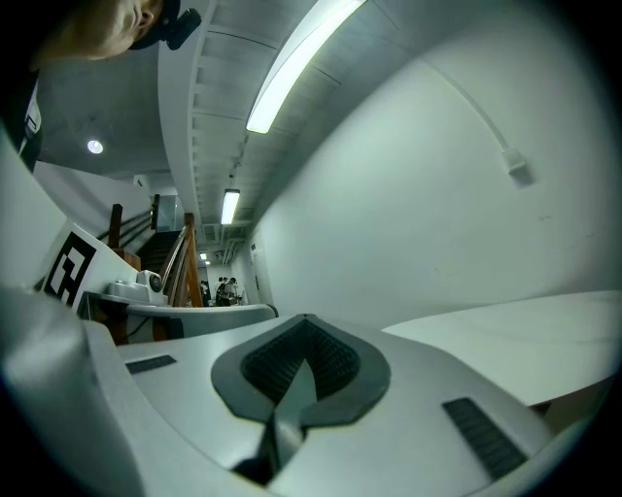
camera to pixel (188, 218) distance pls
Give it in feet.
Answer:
6.3
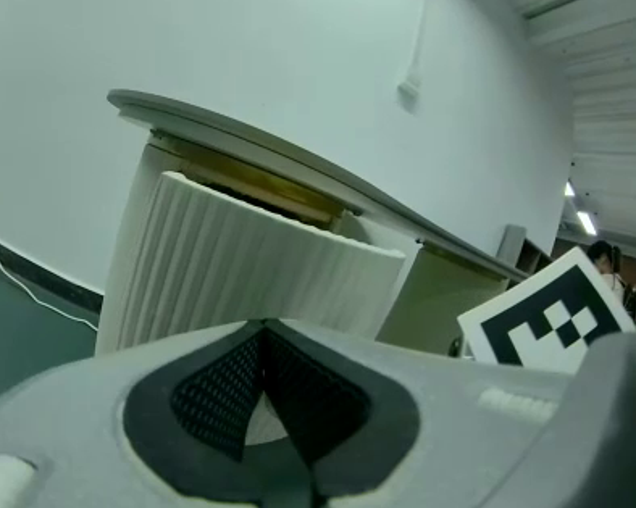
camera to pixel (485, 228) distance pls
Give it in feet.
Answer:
4.1
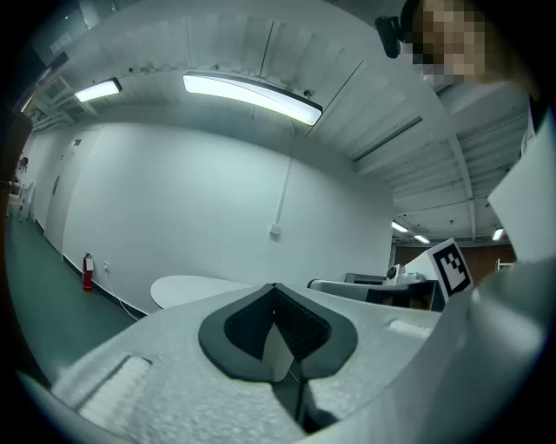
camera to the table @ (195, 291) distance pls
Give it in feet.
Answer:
2.4
